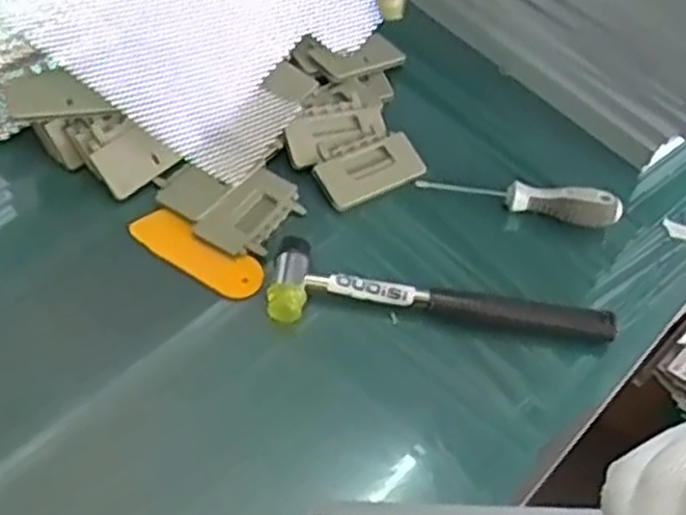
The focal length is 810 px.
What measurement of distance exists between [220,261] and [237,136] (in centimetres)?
10.6

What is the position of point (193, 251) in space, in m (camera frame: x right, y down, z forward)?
(-0.108, -0.004, 0.584)

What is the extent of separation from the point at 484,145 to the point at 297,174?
0.832ft

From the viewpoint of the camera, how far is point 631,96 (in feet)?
2.145

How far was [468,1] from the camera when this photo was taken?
73.6 cm

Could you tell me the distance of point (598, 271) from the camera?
781 millimetres

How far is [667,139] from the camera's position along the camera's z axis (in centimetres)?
64.9

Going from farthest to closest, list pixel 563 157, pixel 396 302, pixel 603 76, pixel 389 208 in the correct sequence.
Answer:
1. pixel 389 208
2. pixel 563 157
3. pixel 603 76
4. pixel 396 302

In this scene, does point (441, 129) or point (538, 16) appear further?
point (441, 129)

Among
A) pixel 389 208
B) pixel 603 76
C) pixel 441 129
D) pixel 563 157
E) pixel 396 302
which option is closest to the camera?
pixel 396 302

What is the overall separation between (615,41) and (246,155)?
0.304 meters

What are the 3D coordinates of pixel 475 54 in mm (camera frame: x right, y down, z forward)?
(127, -193, 771)

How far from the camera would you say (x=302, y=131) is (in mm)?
645

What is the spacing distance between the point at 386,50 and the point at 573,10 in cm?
16.1

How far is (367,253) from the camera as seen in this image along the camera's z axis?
1007 mm

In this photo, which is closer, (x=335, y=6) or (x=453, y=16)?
(x=335, y=6)

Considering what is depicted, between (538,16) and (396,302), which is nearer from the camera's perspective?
(396,302)

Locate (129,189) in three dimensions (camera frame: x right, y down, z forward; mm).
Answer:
(-162, -51, 608)

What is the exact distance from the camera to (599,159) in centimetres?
71.4

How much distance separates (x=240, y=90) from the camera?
640 millimetres

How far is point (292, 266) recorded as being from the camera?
1.854 ft

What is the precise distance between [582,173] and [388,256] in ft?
0.996

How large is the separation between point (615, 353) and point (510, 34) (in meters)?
0.485
